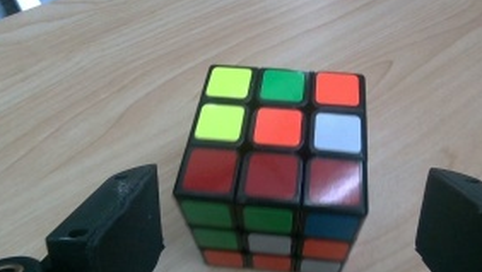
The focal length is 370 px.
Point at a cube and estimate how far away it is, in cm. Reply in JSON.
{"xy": [276, 170], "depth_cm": 10.9}
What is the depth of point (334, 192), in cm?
10.5
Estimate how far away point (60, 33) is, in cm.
23.7
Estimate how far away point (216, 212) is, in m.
0.111
